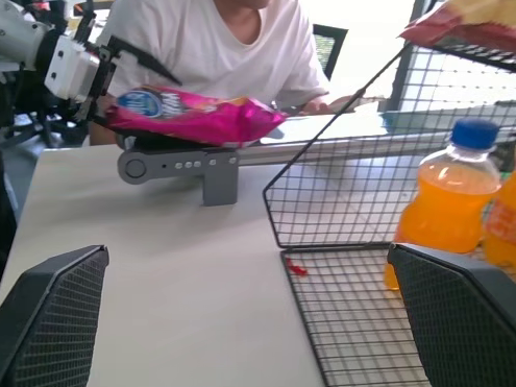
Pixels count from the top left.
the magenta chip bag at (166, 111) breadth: 4.9 cm.
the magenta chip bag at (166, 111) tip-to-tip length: 18.1 cm.
